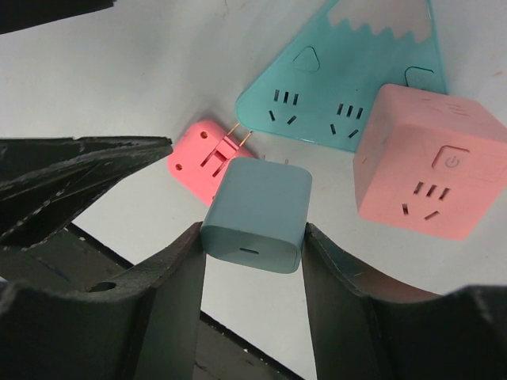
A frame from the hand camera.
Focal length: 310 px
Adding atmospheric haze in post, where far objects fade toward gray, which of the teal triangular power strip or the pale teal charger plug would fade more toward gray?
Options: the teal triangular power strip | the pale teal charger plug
the teal triangular power strip
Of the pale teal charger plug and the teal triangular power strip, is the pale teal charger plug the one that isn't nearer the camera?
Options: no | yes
no
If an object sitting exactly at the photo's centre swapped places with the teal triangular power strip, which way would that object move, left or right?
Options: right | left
right
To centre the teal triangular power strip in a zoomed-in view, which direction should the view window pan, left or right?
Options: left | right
right
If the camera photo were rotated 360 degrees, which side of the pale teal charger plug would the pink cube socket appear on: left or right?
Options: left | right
right
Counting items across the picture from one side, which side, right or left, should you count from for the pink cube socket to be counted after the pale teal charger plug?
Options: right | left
left
